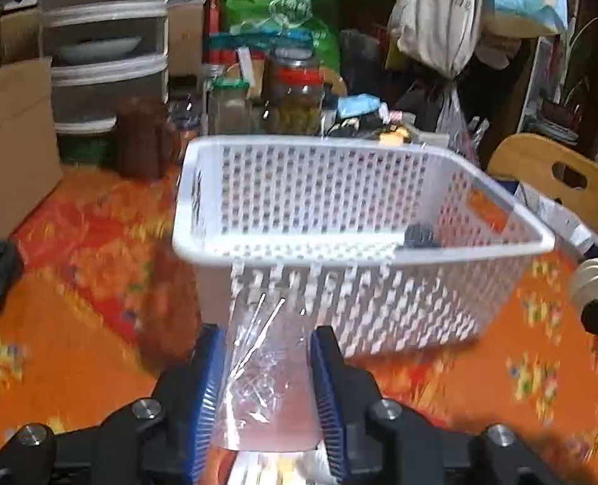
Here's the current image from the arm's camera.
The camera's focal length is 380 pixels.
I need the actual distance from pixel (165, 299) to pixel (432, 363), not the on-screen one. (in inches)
roughly 10.1 in
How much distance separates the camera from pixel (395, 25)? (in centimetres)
86.3 cm from the camera.
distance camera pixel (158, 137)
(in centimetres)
About 52.4 cm.
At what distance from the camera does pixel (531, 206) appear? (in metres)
0.774 m or so.
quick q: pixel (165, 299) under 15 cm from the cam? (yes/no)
No
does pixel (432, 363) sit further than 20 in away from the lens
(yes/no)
No
